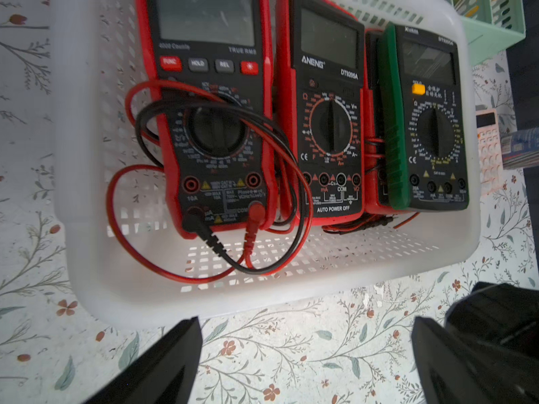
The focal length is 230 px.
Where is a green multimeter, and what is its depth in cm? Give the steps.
Location: (417, 55)
Edge pixels: (415, 28), (429, 210)
Apparent size = sqrt((429 - 415)**2 + (210 - 28)**2) = 183 px
Real size ~ 16.8 cm
Distance = focal length * real size / apparent size = 230 * 16.8 / 183 = 21.1 cm
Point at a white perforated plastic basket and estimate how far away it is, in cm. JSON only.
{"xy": [127, 296], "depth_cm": 13.2}
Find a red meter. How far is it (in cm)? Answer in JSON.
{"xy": [320, 34], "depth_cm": 19.6}
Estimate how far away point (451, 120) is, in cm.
22.1
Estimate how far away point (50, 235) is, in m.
0.195
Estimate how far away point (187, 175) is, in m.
0.148
